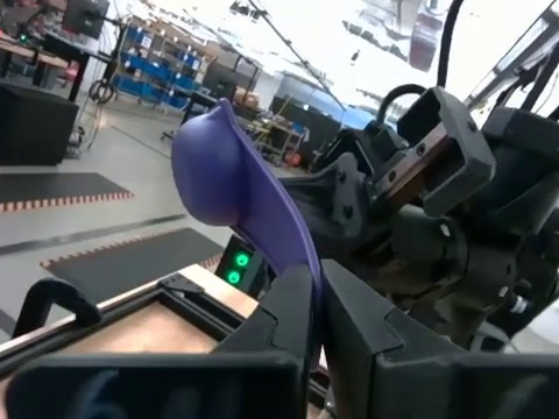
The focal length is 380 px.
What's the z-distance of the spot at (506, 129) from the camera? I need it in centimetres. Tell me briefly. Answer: Looks like 23 centimetres.
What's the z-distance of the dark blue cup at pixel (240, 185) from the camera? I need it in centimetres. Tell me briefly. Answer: Looks like 13 centimetres.
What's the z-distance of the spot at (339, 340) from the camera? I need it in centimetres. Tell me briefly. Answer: Looks like 8 centimetres.
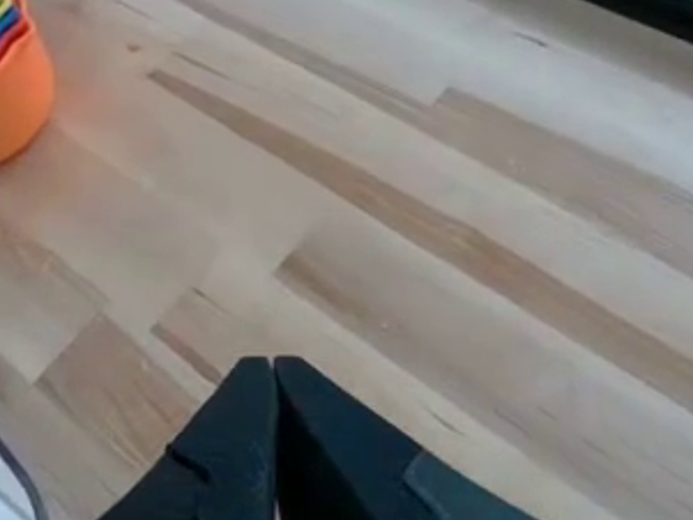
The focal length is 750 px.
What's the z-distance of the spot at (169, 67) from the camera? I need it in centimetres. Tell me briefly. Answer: Looks like 34 centimetres.
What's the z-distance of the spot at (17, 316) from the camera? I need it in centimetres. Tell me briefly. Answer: Looks like 28 centimetres.
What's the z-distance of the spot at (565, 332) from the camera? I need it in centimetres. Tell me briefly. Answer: Looks like 28 centimetres.
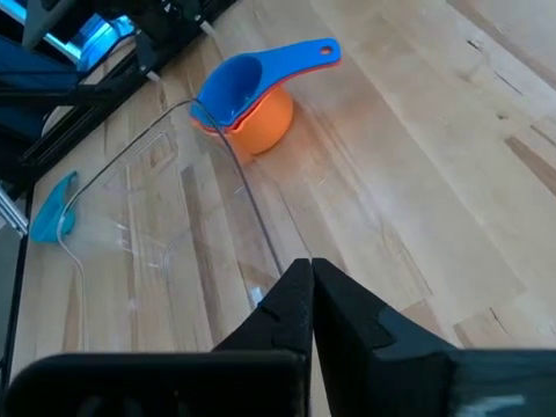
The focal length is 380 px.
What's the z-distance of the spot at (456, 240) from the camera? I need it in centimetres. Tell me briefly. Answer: Looks like 24 centimetres.
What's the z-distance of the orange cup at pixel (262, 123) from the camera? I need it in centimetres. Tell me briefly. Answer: Looks like 33 centimetres.
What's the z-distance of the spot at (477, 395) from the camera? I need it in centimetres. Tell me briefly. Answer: Looks like 4 centimetres.
